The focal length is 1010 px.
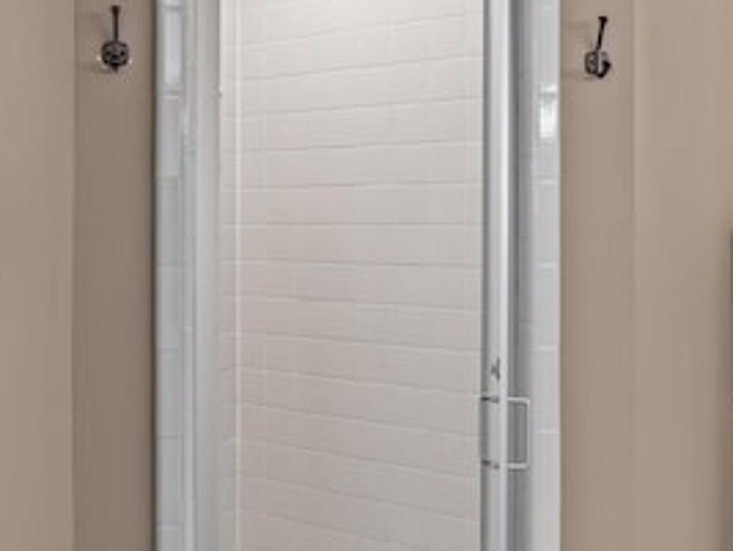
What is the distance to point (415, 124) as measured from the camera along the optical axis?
119 inches

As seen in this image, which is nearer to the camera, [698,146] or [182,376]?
[182,376]

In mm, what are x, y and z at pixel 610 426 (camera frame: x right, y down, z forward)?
(483, 299, 2042)

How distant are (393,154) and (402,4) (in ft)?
1.49

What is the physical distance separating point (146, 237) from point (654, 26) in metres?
1.15

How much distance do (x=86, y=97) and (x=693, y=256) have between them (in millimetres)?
1450

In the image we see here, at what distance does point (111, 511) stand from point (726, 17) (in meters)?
2.02

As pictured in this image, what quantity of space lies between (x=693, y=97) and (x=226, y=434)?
187 centimetres

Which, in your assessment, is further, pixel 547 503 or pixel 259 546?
pixel 259 546

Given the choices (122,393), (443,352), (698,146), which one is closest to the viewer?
(122,393)

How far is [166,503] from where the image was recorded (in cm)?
188

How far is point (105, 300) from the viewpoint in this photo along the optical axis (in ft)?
6.13

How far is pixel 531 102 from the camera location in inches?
77.0

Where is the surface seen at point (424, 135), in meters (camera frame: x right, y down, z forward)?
(0.17, -0.42, 3.01)

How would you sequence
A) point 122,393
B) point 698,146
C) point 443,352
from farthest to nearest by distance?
point 443,352 → point 698,146 → point 122,393

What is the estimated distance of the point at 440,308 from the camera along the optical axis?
3.00m

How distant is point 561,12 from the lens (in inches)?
78.0

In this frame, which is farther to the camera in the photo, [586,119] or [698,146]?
[698,146]

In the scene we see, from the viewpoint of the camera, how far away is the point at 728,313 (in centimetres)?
273

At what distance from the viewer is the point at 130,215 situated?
6.14ft

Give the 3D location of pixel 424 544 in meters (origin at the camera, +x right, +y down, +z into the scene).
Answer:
(0.17, 0.80, 3.05)

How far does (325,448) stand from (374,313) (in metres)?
0.48

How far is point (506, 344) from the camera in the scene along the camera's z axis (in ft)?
6.08
